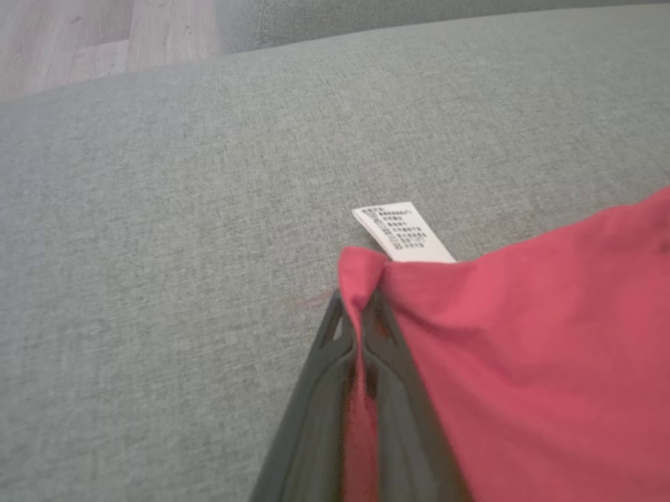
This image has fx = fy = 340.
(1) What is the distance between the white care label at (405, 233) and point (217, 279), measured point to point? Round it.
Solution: Around 0.07 metres.
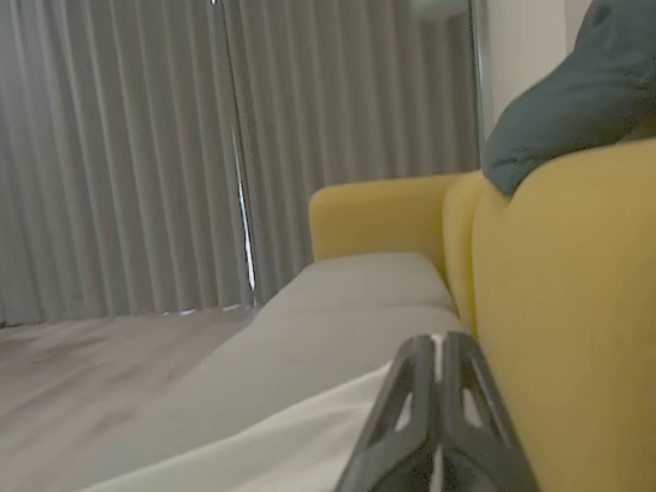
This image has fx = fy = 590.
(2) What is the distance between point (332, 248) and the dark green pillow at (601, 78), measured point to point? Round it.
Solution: Around 1.96 metres.
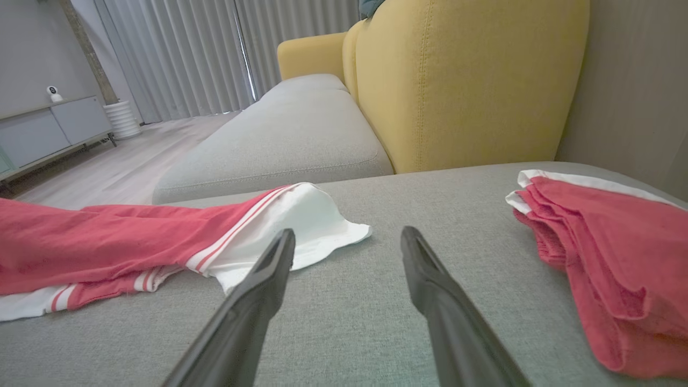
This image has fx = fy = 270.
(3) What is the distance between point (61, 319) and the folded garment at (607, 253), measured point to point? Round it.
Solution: Around 0.40 metres.
